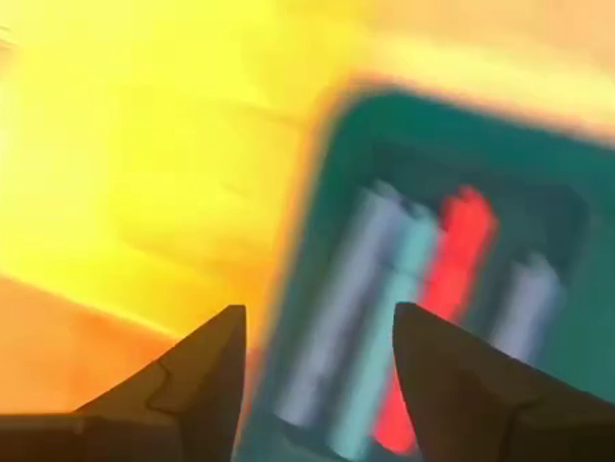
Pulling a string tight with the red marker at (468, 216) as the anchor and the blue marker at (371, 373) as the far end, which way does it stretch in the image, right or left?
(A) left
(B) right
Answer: A
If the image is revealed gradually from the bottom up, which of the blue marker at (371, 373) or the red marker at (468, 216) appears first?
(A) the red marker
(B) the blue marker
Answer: B
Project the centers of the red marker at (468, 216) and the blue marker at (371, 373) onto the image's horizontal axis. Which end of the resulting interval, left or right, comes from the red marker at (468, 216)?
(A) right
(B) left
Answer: A
